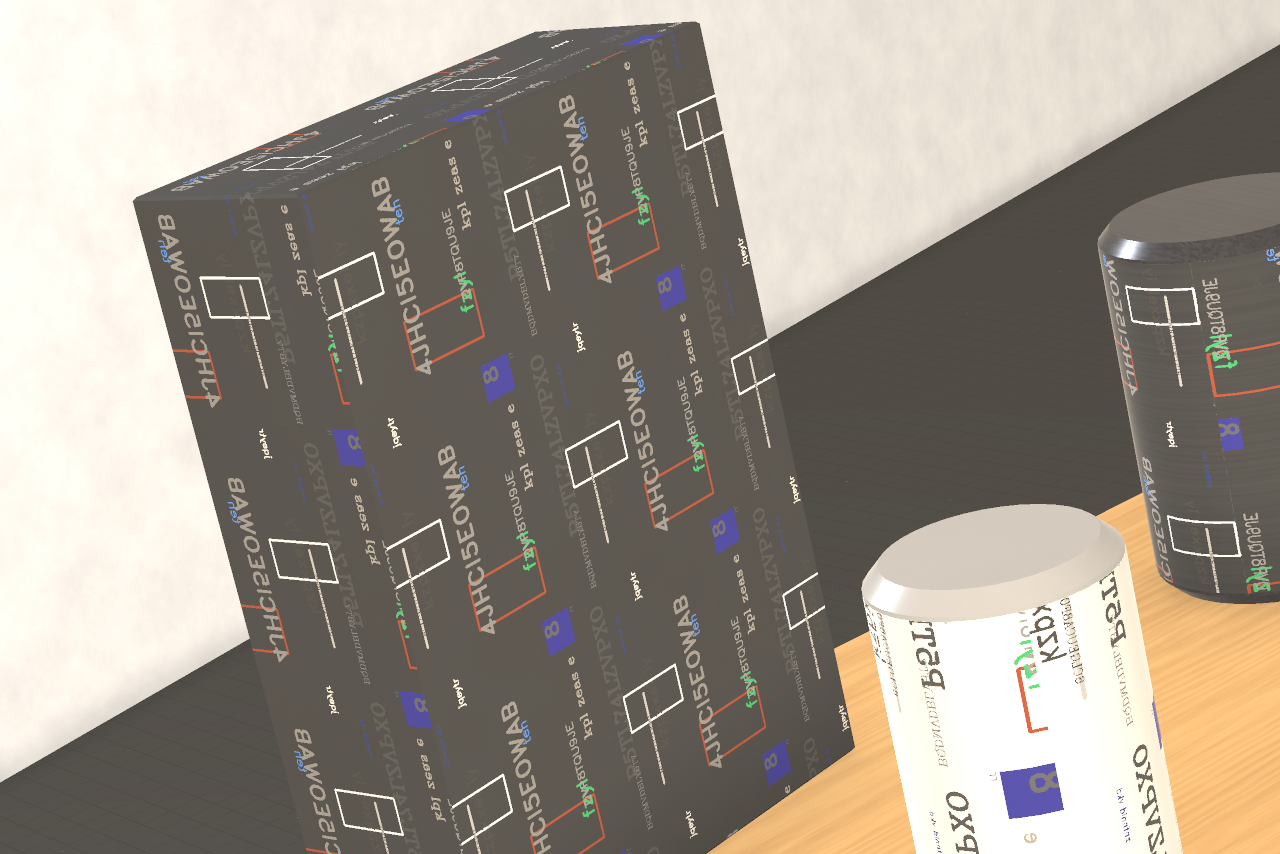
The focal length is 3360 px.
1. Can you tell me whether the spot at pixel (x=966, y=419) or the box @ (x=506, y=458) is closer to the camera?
Of the spot at pixel (x=966, y=419) and the box @ (x=506, y=458), the lower depth value goes to the box @ (x=506, y=458).
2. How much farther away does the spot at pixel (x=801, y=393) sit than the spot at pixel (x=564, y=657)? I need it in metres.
Taking the spot at pixel (x=564, y=657) as the reference, the spot at pixel (x=801, y=393) is farther away by 3.37 m.
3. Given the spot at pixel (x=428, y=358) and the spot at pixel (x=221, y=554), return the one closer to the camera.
In this photo, of the spot at pixel (x=428, y=358) and the spot at pixel (x=221, y=554), the one closer to the camera is the spot at pixel (x=428, y=358).
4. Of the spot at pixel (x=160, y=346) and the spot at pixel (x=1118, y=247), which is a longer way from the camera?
Comparing how far the spot at pixel (x=160, y=346) and the spot at pixel (x=1118, y=247) are from the camera, the farther is the spot at pixel (x=160, y=346).
